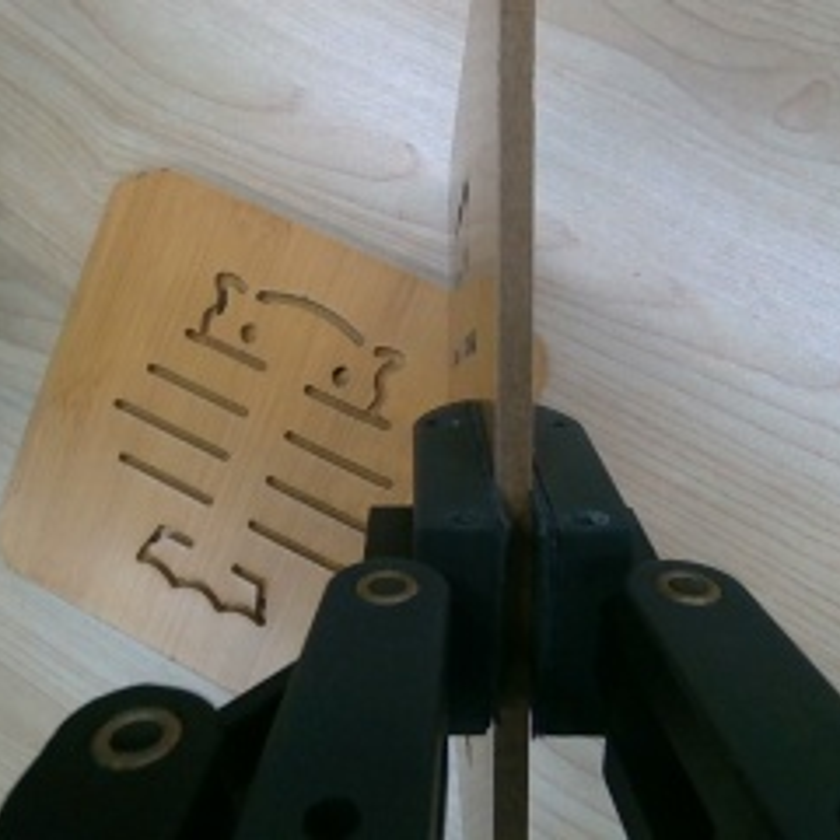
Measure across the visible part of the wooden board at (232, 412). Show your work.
Actual size ~ 13.8 cm
Endpoints: (136, 636), (310, 231)
Size in the image = sqrt((310 - 136)**2 + (636 - 231)**2) = 441 px
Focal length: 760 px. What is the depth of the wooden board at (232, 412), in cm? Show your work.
Distance = focal length * actual size / size in the image = 760 * 13.8 / 441 = 23.8 cm
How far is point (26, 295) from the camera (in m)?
0.250
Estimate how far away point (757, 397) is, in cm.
20.9
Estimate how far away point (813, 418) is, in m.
0.206
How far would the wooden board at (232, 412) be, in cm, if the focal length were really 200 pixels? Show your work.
Distance = focal length * actual size / size in the image = 200 * 13.8 / 441 = 6.3 cm
